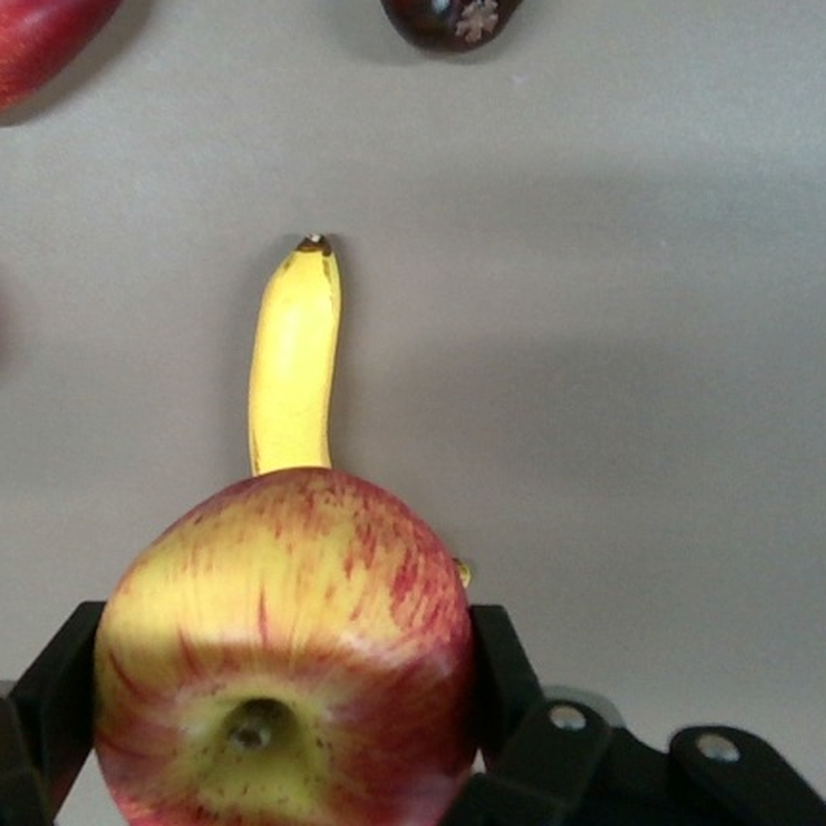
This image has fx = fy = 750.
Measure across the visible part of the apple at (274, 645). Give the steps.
Actual size ≈ 6.5 cm
Edges: (96, 645), (472, 645)
Size in pixels = 472 - 96 = 376 px
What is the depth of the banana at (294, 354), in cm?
33.8
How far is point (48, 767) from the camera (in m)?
0.120
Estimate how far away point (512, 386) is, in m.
0.364
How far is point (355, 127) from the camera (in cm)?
33.4
